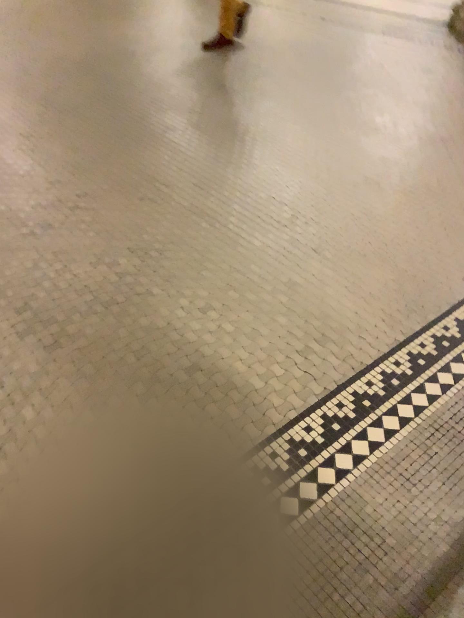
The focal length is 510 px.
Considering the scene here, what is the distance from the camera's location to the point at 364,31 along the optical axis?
4344 mm

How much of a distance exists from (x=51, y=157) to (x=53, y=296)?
122cm

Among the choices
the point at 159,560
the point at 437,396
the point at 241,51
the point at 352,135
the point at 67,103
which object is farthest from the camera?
the point at 241,51

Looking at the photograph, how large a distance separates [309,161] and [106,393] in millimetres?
1722

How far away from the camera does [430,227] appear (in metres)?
2.18

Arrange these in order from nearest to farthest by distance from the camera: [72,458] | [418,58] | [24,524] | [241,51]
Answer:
1. [24,524]
2. [72,458]
3. [418,58]
4. [241,51]

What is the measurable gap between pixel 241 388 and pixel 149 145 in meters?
1.83

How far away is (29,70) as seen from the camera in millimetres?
3820

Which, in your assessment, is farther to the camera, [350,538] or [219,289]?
[219,289]

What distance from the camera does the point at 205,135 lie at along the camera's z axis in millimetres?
2951

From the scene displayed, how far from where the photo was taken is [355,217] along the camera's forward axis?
7.26ft

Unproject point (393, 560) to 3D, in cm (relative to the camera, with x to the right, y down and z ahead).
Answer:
(35, 55, 110)

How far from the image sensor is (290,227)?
7.06 ft

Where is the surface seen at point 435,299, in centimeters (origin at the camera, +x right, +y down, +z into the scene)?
(71, -1, 178)

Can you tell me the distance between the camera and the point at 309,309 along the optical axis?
68.4 inches

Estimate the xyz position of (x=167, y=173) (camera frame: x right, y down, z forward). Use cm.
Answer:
(-32, -64, 256)

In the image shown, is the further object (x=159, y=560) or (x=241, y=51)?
(x=241, y=51)

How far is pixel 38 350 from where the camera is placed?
161cm

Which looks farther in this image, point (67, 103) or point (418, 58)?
point (418, 58)

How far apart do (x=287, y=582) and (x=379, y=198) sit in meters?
1.76

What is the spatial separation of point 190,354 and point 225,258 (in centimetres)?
53

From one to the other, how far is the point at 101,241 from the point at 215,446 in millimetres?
1080

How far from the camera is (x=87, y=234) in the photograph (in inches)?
83.1
